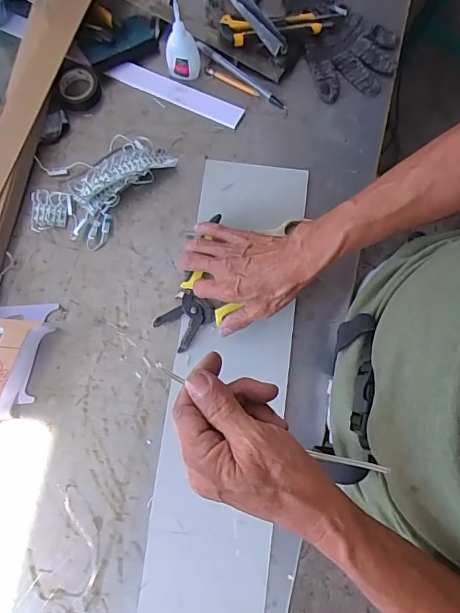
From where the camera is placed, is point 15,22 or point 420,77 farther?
point 420,77

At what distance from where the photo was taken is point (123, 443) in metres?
0.525

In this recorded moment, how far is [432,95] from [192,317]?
1.226 meters

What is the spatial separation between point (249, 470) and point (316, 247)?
239 mm

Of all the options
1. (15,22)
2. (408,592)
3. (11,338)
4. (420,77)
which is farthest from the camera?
(420,77)

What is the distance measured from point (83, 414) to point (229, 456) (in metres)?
0.310

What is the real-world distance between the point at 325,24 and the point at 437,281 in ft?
1.521

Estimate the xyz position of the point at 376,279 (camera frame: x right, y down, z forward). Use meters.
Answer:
(0.146, -0.027, 0.443)

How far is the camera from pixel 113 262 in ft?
1.873

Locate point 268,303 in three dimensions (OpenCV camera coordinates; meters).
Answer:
(0.041, -0.003, 0.469)

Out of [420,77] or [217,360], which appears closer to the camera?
[217,360]

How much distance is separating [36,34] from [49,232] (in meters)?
0.266

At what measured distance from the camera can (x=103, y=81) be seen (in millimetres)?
618

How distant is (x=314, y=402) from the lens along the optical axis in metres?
0.583

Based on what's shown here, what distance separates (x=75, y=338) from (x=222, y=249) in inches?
8.66

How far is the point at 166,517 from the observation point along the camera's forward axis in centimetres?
50.7

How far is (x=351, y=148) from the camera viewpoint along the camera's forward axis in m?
0.599

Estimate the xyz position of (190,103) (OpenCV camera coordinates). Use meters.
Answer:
(-0.055, -0.280, 0.611)

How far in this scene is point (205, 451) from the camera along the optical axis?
0.283 meters

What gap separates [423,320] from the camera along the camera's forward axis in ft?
1.061

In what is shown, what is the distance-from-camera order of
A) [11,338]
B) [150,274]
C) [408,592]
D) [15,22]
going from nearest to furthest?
[408,592] → [11,338] → [150,274] → [15,22]

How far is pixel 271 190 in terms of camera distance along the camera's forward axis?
58.9 cm
